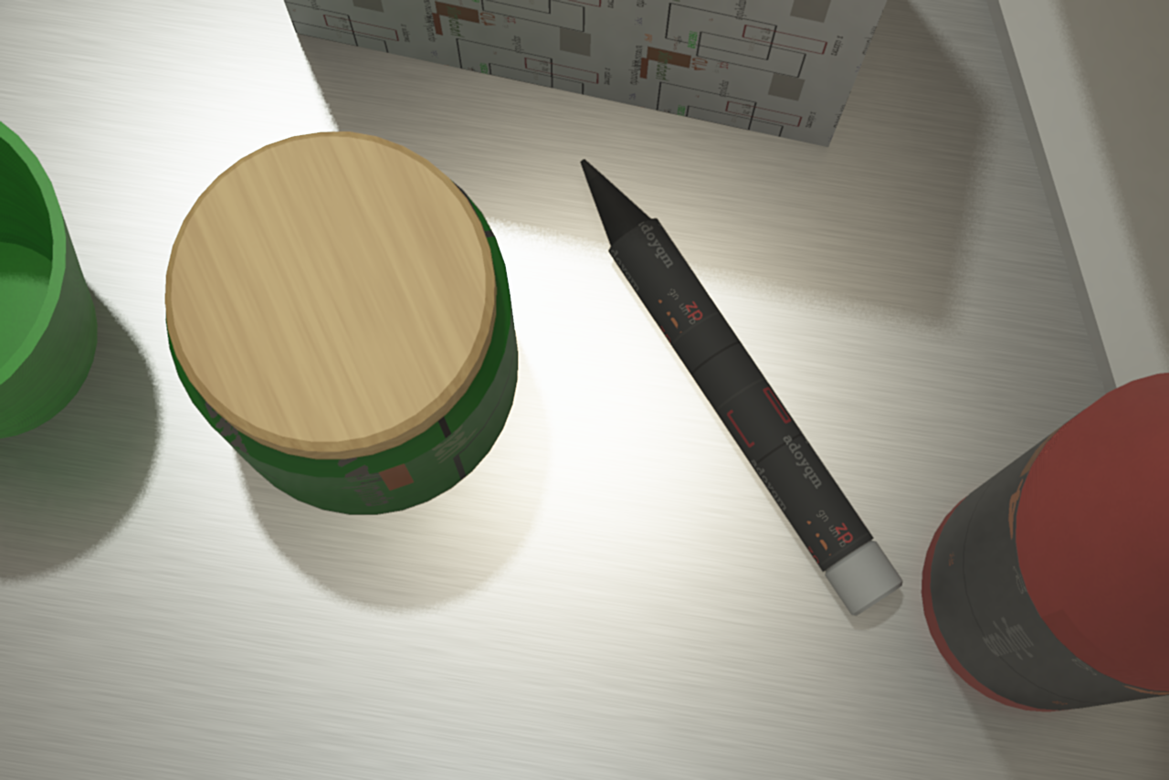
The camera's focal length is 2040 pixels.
Q1. Less than 26 centimeters from the camera: is that where the jar @ column 344, row 321 is? Answer yes or no.
A1. No

Q2. What depth would a depth sensor at the camera report for the marker @ column 743, row 400? A rough figure will do.
A2. Approx. 55 centimeters

Q3. How far does the jar @ column 344, row 321 sit from pixel column 216, row 165? A rough figure will do.
A3. Approx. 13 centimeters

Q4. Pixel column 277, row 334 — depth? A rough figure will do.
A4. Approx. 47 centimeters

Q5. Which one is closer to the lens, pixel column 1040, row 552 or pixel column 216, row 165, in this image?
A5. Pixel column 1040, row 552

Q6. What's the spatial distance between pixel column 277, row 334 and the marker @ column 743, row 400? A rough figure will do.
A6. Approx. 14 centimeters

